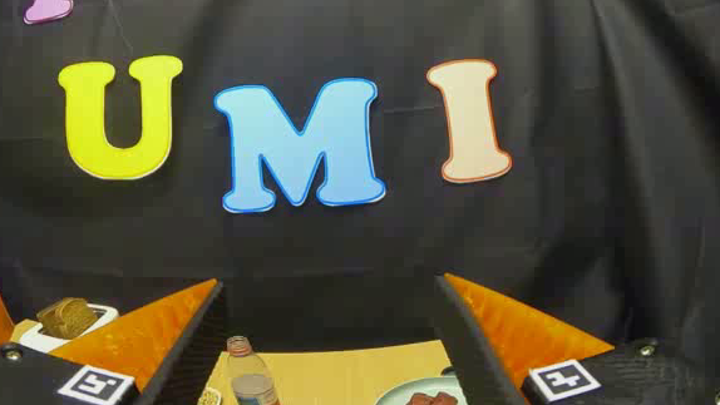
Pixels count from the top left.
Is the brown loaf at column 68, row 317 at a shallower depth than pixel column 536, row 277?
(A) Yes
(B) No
A
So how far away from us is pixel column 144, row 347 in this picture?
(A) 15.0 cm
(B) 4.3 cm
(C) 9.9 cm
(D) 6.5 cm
C
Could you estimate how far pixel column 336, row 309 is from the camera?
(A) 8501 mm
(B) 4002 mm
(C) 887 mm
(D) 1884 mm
C
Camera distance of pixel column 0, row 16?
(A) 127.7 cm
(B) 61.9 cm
B
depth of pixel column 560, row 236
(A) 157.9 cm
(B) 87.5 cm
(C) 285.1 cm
B
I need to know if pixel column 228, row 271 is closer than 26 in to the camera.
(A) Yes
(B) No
B
